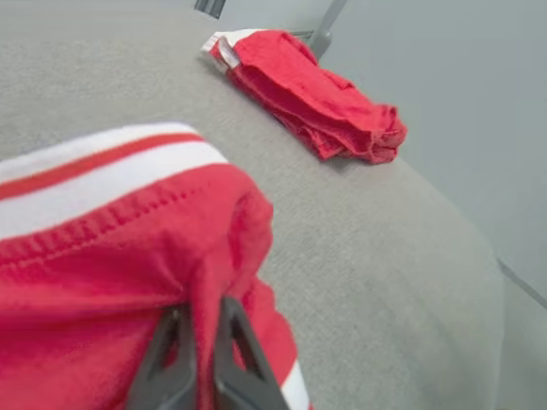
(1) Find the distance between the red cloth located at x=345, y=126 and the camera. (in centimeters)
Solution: roughly 36.8cm
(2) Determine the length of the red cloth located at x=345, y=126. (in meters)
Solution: roughly 0.202m
